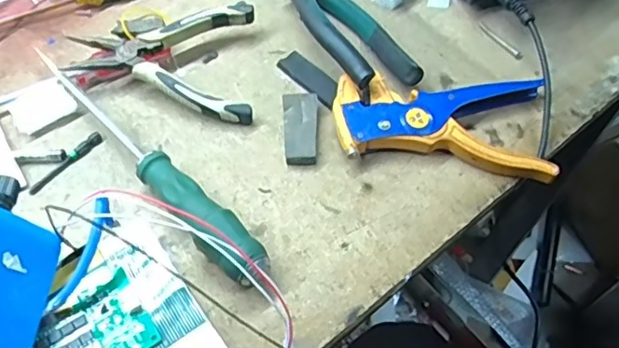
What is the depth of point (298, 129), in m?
0.443
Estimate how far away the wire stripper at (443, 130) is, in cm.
45.3
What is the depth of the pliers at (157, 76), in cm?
46.3
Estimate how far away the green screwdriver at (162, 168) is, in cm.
41.4
